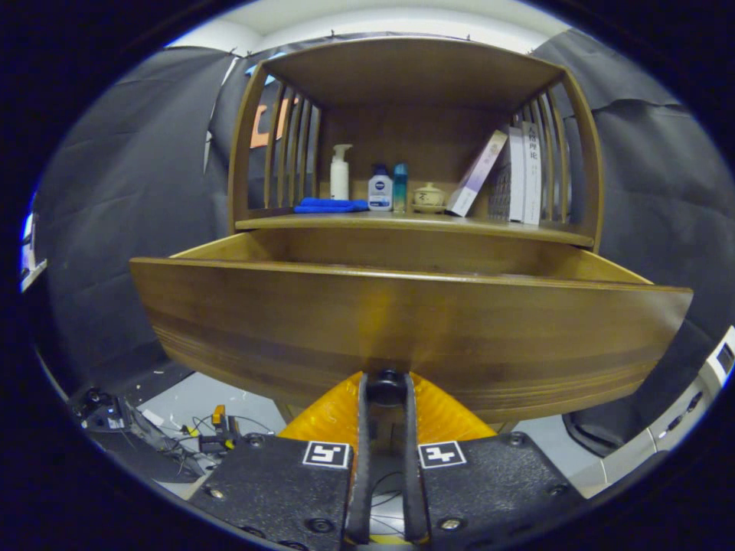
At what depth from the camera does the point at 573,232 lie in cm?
27.8

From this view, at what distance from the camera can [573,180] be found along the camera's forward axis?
284 mm

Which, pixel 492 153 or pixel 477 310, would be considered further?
pixel 492 153

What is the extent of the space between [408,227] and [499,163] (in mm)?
366

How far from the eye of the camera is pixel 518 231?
0.867 feet

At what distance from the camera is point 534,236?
0.26 metres

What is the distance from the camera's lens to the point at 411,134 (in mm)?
545

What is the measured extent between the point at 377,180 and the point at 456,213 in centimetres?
23.4

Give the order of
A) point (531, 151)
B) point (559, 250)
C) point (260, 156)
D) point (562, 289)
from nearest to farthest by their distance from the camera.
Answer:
point (562, 289) → point (559, 250) → point (531, 151) → point (260, 156)

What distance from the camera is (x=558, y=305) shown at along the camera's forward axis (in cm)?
11.1

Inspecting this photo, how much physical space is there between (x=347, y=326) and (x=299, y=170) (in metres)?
0.56

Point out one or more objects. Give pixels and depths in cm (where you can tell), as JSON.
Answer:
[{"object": "booth floor", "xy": [199, 398]}, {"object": "cabinet", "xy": [414, 76]}, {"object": "drawer", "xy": [414, 337], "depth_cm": 13.1}, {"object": "countertop", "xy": [414, 224], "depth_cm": 29.4}]

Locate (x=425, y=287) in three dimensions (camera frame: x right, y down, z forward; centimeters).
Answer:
(2.9, 0.7, 12.1)

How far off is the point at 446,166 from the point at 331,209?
326 millimetres

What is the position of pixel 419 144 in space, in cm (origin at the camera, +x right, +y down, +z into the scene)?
(12.7, -39.9, 55.2)

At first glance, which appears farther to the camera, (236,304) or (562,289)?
(236,304)

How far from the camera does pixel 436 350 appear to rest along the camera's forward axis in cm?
13.2

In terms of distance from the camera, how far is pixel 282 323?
0.15 meters
